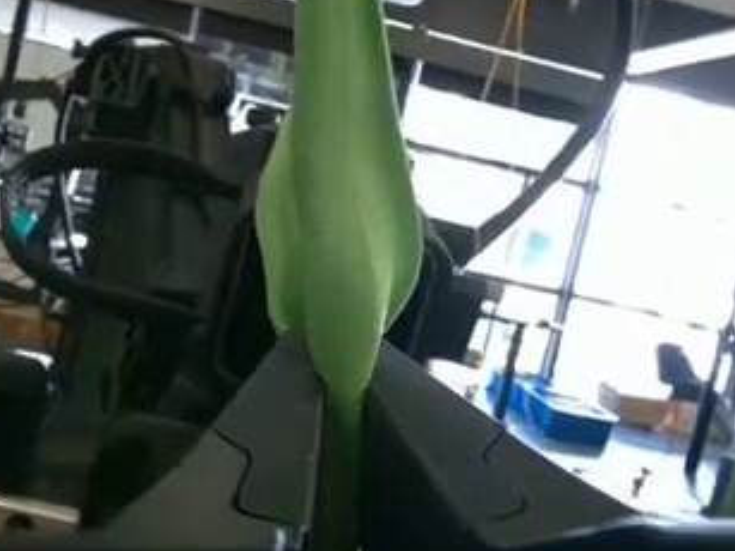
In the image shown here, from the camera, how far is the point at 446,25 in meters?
4.554

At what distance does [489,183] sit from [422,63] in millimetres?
807

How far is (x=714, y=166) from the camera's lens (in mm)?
4893

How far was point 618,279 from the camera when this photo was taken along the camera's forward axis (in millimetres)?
4876

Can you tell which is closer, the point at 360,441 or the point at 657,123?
the point at 360,441

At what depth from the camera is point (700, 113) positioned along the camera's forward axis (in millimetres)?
4878

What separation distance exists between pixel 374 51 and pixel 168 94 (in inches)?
12.24

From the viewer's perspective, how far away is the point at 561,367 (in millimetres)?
4841

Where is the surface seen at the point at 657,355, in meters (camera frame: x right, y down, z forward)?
(1.701, 0.469, 4.894)

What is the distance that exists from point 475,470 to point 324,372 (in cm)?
2.7

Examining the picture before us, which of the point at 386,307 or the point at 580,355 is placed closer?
the point at 386,307

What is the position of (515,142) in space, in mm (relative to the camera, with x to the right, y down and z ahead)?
(859, -787, 4699)

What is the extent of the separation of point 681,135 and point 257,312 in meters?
5.085

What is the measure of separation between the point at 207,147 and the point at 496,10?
179.11 inches

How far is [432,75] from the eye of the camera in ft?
15.199

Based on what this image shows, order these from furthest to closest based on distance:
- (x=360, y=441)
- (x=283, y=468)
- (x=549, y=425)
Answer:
(x=549, y=425), (x=360, y=441), (x=283, y=468)

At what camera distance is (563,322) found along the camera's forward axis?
484.4cm

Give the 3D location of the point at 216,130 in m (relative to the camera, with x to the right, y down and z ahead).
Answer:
(-0.075, -0.072, 0.378)

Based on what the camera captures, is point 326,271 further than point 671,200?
No

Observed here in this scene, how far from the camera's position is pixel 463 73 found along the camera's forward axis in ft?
15.161

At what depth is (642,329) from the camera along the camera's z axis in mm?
4883

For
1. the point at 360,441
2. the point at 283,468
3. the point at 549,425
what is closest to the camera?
the point at 283,468

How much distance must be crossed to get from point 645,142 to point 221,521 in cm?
515.1
